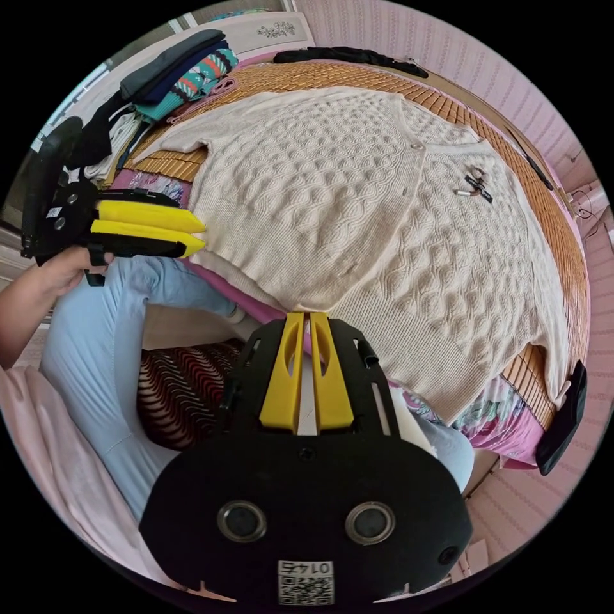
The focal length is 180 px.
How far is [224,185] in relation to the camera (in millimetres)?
175

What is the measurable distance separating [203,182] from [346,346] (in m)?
0.27

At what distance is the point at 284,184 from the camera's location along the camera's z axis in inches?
6.58

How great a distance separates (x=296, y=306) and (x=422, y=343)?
12.5 centimetres

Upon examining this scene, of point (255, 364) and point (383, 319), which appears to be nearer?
point (255, 364)

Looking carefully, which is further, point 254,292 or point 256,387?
point 254,292

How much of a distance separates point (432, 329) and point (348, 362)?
0.12 metres

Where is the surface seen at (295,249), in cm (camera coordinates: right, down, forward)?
(-1.3, -6.1, 16.2)

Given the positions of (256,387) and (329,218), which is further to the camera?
(329,218)

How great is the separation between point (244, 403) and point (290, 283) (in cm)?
12.0

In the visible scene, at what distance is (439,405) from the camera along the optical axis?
147 mm

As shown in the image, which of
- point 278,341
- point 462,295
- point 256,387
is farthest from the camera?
point 462,295

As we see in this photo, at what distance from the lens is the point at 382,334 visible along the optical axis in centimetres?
15.4

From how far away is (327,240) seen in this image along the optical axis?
15.7 centimetres

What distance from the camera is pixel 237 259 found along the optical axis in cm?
17.3

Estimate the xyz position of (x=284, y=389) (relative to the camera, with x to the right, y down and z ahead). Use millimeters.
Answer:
(-10, 31, 69)

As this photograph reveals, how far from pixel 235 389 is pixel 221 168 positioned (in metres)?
0.27

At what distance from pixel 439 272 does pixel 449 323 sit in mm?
50

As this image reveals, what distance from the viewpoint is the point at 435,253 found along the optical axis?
0.481 feet

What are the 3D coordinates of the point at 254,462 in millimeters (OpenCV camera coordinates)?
(-16, 44, 41)

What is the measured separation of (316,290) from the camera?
15.9 centimetres

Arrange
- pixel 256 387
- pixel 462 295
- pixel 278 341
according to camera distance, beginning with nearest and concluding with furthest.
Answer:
pixel 256 387 → pixel 278 341 → pixel 462 295

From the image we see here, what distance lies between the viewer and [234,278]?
187 mm
